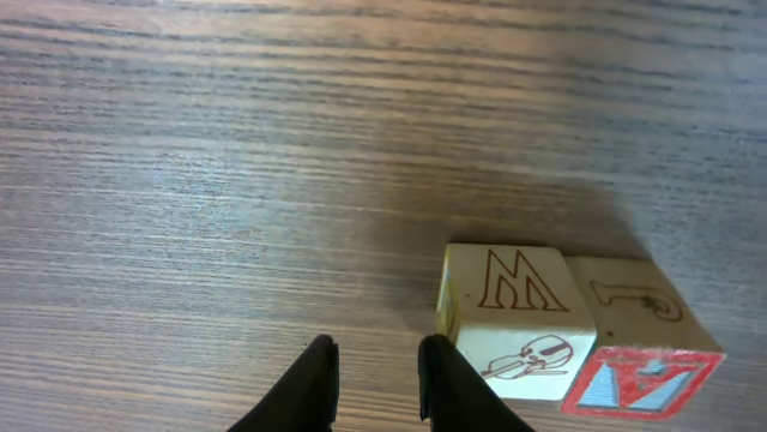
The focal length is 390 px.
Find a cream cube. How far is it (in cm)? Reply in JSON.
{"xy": [515, 322], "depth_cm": 8.5}
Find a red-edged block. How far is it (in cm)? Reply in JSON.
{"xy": [638, 383], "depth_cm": 9.1}
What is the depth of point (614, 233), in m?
0.103
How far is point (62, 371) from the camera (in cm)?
15.8
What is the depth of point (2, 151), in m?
0.100
